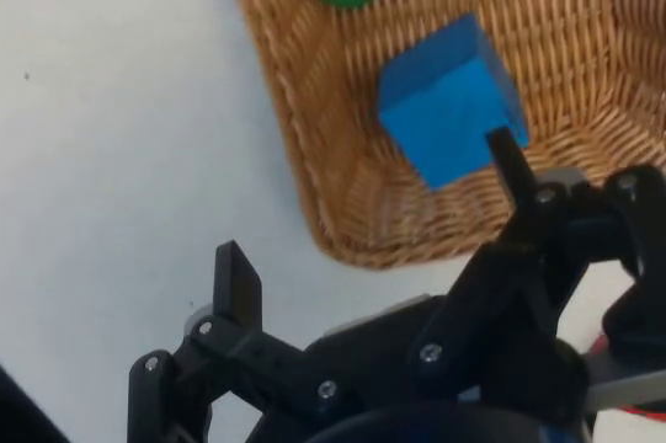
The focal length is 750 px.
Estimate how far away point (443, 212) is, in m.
0.394
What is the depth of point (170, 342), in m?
0.559
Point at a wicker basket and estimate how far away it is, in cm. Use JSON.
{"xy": [309, 137], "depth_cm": 35.4}
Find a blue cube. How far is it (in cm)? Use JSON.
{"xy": [451, 100], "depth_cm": 32.6}
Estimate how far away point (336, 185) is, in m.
0.385
